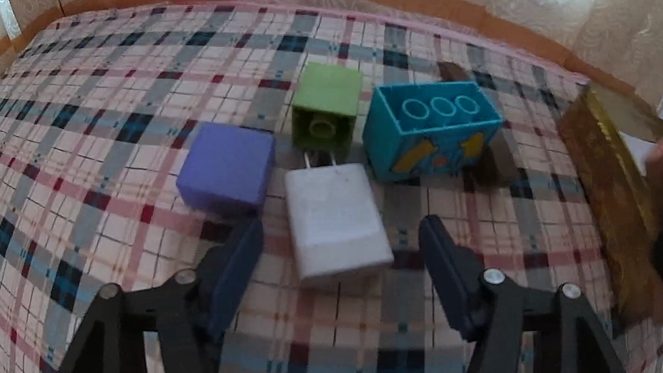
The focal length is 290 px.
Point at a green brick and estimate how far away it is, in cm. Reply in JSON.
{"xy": [326, 100], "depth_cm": 13.7}
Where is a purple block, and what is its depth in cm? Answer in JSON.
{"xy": [225, 174], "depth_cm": 11.5}
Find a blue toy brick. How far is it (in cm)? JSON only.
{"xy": [441, 125], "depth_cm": 13.0}
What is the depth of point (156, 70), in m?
0.184
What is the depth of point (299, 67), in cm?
20.2
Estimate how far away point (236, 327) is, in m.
0.093
